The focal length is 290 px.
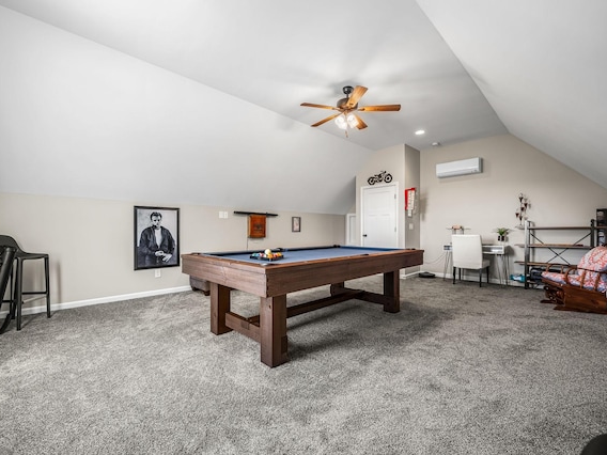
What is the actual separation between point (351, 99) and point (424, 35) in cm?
85

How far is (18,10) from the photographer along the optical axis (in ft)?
7.45

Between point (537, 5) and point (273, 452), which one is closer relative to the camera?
point (273, 452)

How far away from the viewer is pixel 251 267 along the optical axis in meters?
2.09

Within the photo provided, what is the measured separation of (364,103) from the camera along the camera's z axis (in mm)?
4029

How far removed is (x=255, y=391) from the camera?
182 cm

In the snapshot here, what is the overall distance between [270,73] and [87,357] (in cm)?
325

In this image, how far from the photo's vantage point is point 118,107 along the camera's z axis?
3.21 meters

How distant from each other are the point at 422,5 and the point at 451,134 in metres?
3.66

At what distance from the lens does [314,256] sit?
3086mm

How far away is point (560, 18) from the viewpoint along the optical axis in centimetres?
171

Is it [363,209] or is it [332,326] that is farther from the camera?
[363,209]

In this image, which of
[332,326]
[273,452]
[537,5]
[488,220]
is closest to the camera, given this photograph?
[273,452]

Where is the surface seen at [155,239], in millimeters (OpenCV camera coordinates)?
(-2328, 192, 4379)

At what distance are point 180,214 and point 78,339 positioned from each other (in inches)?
95.4

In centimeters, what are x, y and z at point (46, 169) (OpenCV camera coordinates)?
(-313, -71, 334)

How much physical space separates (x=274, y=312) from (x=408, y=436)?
1.13 m

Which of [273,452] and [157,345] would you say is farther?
[157,345]

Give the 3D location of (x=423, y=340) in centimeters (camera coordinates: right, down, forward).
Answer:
(111, 105, 271)

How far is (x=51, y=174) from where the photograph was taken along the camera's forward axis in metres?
3.41

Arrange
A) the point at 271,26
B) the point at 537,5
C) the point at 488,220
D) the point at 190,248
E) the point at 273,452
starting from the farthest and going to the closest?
the point at 488,220 > the point at 190,248 > the point at 271,26 > the point at 537,5 > the point at 273,452

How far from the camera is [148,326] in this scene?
300cm

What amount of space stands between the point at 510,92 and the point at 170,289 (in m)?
5.21
